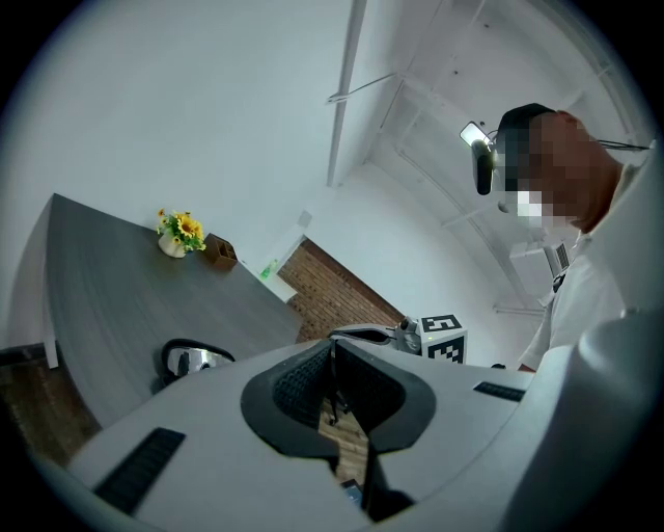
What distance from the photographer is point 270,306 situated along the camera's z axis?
0.932 metres

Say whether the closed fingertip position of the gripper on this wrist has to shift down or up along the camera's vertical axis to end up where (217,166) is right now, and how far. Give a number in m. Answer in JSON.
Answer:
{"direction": "up", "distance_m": 0.509}

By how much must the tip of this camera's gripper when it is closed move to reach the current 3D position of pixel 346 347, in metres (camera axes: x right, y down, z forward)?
(0.002, -0.003, -0.020)

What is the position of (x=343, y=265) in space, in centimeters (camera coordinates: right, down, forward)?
(18.9, 0.4, 216.3)

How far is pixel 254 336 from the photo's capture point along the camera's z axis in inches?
20.99

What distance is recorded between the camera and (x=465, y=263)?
2342 mm

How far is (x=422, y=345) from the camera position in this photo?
15.7 centimetres

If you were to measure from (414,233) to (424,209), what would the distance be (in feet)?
1.713

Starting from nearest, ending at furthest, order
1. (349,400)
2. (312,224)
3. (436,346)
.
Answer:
(349,400), (436,346), (312,224)

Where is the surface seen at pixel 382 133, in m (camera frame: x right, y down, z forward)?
(0.735, -1.862, 1.776)

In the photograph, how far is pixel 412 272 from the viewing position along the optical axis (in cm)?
223.2

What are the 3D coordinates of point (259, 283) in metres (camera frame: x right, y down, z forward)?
(-0.555, 0.142, 1.176)

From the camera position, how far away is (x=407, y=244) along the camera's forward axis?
2262 millimetres

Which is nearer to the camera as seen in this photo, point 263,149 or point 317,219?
point 263,149

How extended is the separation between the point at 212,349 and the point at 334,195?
2.320 m

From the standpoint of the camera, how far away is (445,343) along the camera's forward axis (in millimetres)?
151

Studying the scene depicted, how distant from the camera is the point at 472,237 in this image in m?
2.131

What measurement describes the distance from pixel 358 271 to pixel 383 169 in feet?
5.781

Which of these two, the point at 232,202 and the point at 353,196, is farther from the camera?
the point at 353,196

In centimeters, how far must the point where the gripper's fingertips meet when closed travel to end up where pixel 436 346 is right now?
13.2

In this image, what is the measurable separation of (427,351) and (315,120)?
132.0cm

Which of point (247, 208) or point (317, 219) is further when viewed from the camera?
point (317, 219)

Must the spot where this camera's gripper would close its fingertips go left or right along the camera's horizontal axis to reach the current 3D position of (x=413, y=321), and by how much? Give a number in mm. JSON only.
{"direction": "right", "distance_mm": 119}

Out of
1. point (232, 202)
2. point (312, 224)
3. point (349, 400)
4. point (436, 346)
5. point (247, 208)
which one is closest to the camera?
point (349, 400)

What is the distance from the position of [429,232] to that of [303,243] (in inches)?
80.45

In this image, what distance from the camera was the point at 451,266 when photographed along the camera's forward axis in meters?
2.306

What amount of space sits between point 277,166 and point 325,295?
1.757 m
